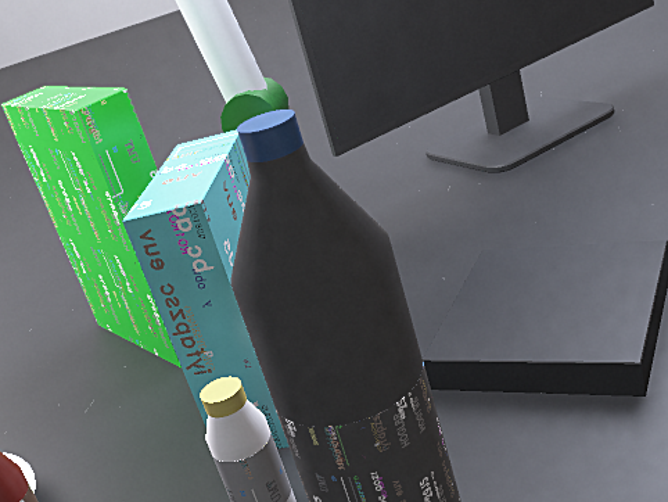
- viewer distance to the spot at (204,243) (centimeters): 64.3
- Distance (the spot at (620,172), the spot at (344,200)) (centimeters): 66.7
- depth difference (the spot at (433,210) farther than the spot at (344,200)) (centimeters): 62.9
- foreground pick, the spot at (265,440) vs the spot at (620,172): spot at (265,440)
- farther item, the spot at (104,164) vs the spot at (351,294): spot at (104,164)
